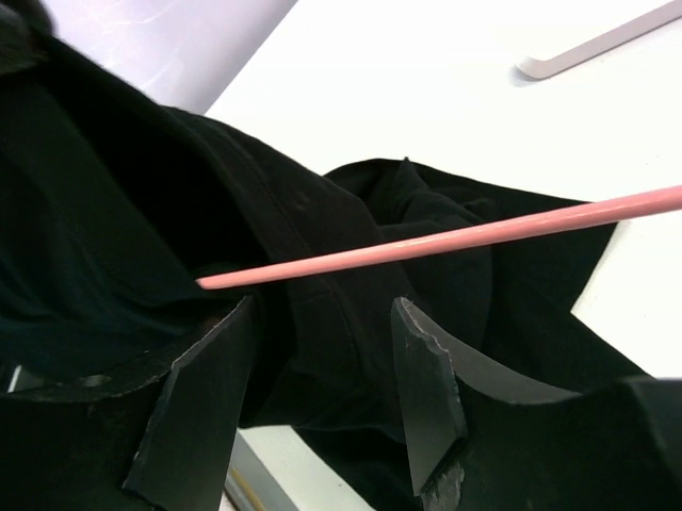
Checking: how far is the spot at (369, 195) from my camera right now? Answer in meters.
0.399
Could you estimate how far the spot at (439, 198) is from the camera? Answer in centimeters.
33.3
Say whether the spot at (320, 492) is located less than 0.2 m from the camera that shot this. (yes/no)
No.
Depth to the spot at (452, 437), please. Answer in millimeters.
72
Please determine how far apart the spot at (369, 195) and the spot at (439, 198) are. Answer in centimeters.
8.5
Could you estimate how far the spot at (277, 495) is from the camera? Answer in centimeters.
33.5
